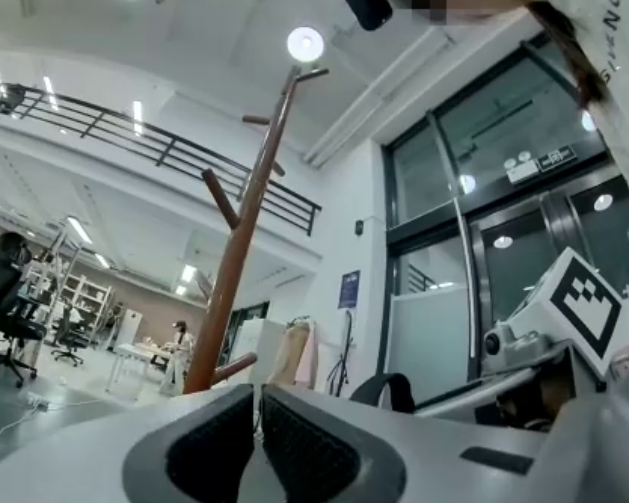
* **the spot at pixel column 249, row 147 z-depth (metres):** 3.708
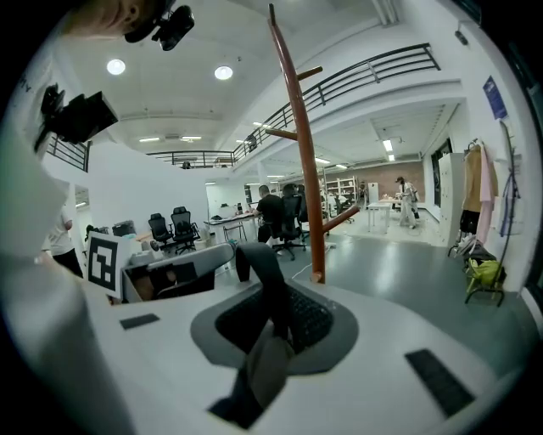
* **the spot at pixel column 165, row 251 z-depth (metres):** 2.860
